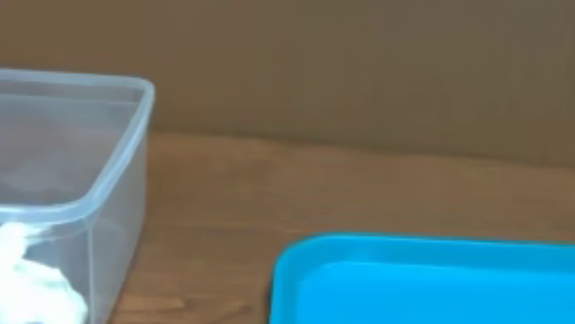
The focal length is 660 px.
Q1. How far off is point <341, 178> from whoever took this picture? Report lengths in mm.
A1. approximately 562 mm

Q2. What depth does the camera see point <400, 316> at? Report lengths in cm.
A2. approximately 38.7 cm

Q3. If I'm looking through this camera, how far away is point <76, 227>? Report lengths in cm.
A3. approximately 29.3 cm

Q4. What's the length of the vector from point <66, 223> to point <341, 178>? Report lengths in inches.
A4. approximately 12.1 in

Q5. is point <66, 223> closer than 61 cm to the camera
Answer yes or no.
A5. yes

